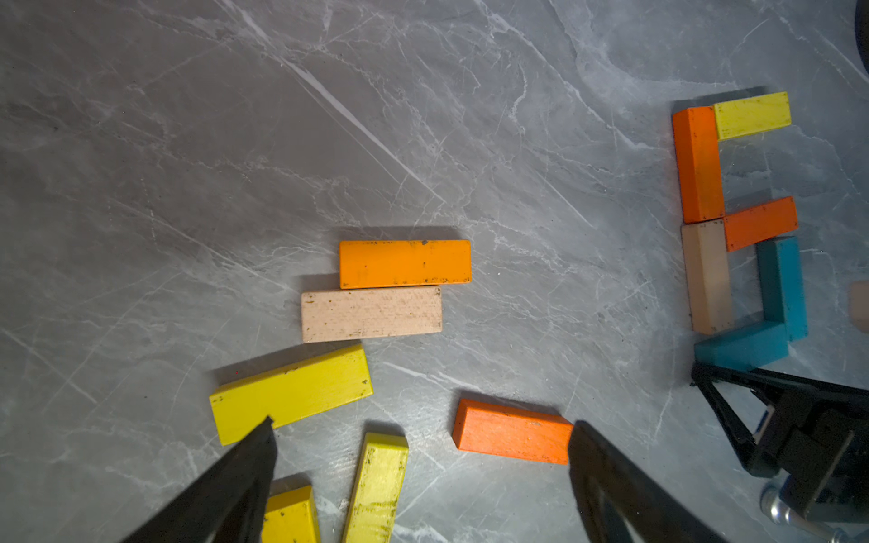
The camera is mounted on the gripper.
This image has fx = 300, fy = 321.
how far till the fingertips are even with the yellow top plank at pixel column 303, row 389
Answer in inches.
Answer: 2.8 inches
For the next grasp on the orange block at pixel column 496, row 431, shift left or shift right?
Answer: right
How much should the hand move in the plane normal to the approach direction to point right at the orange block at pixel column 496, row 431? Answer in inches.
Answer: 2.0 inches to the right, 4.1 inches down
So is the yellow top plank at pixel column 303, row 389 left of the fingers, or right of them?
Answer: left
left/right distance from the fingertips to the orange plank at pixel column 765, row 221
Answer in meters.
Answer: 0.304 meters to the right
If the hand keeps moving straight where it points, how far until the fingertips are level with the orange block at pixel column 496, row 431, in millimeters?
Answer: 79 millimeters
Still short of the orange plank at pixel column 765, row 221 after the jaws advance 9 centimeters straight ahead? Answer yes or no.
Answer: yes
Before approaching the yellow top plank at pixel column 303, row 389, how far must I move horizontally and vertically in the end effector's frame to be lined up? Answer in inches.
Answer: 2.9 inches to the left, 2.3 inches down
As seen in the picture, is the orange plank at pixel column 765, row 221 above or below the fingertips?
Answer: above
